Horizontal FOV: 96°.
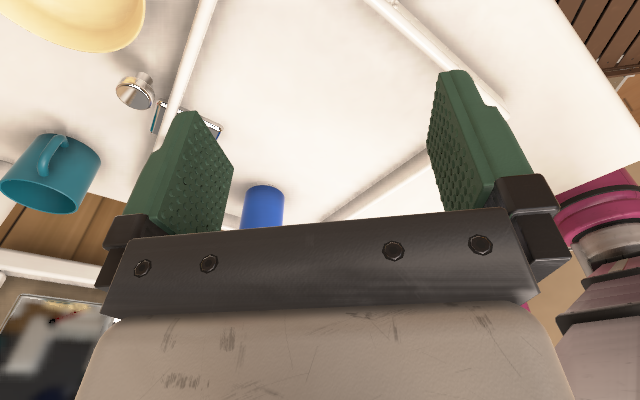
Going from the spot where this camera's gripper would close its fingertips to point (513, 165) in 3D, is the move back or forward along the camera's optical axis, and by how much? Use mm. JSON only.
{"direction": "back", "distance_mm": 51}

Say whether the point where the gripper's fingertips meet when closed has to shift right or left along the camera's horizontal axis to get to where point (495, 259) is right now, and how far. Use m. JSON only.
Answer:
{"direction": "right", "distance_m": 0.036}

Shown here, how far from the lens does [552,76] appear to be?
35.1cm

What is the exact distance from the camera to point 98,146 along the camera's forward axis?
1.491 ft

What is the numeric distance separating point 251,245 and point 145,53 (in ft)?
1.20

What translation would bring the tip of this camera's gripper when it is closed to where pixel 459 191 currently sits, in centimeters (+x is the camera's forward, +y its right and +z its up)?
(-3.2, 4.6, -2.9)

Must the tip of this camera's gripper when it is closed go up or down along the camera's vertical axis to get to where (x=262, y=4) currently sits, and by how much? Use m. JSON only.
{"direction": "up", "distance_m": 0.163}

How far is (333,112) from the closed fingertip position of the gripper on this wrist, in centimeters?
28.5

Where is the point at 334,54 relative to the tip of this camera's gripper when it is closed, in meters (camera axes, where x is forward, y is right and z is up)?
(0.202, 0.017, 0.134)

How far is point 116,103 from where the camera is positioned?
0.39 metres

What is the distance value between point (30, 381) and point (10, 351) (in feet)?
0.22

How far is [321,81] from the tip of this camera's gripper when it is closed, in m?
0.26

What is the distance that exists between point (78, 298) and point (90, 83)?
56.4cm

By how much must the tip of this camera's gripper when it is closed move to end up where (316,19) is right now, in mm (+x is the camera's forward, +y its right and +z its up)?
(172, -3, 155)

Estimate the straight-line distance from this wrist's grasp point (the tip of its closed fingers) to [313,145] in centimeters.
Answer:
32.7

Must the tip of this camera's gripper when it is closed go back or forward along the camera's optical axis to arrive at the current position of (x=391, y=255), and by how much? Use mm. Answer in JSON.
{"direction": "back", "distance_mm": 65}

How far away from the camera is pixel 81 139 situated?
0.44 meters

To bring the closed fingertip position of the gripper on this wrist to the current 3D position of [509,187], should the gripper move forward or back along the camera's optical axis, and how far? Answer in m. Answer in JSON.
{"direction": "back", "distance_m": 0.055}

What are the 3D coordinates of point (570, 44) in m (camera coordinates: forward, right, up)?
(0.321, 0.278, 0.172)

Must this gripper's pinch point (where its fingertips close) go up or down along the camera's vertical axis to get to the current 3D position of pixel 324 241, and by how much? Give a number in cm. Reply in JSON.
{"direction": "down", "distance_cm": 4.1}
